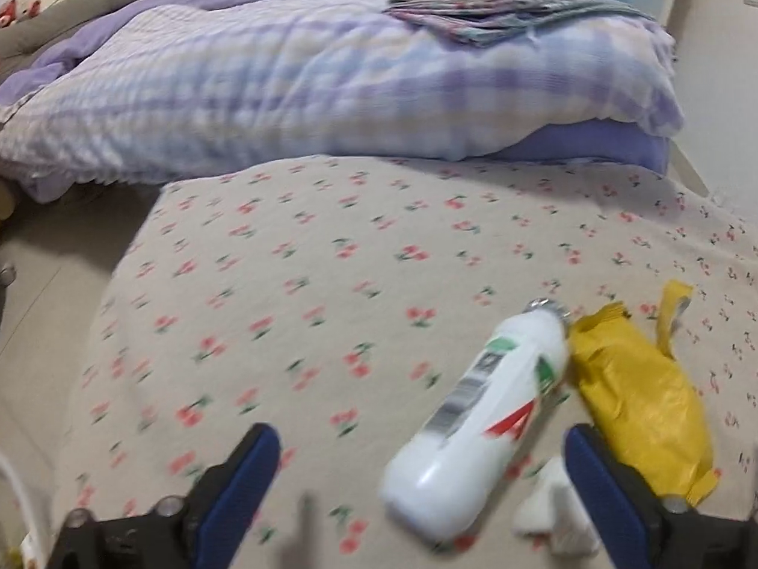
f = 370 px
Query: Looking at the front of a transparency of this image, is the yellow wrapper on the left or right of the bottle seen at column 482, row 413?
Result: right
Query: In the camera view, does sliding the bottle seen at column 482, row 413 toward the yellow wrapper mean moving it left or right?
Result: right
